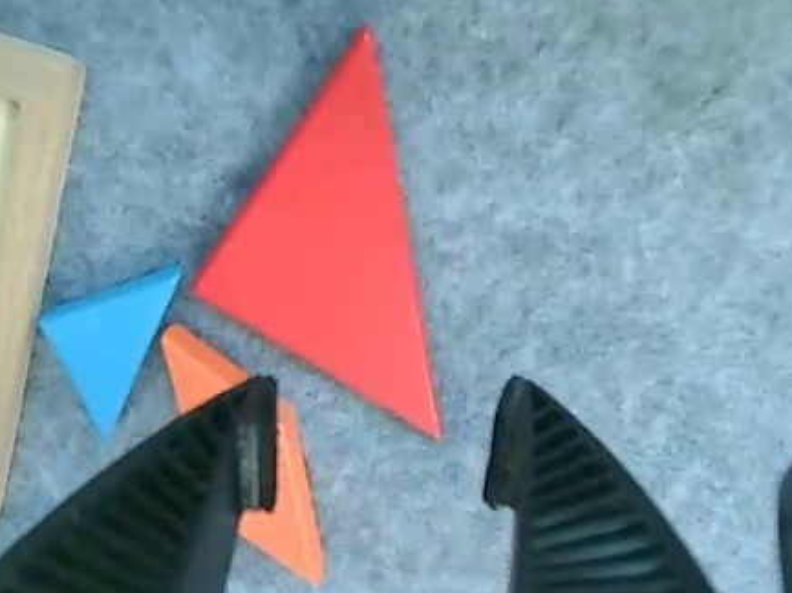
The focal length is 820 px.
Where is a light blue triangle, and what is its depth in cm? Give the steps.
Pixel: (99, 334)
Edge pixels: (49, 311), (144, 353)
Size in the image = √((144 - 49)² + (353 - 311)²) = 104 px
Real size ≈ 2.3 cm
Depth = focal length × real size / size in the image = 820 × 2.3 / 104 = 18.1 cm
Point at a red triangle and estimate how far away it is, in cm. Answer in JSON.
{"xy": [311, 266], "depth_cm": 17.3}
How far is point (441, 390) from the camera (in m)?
0.19
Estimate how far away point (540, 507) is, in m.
0.10
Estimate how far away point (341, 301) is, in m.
0.18
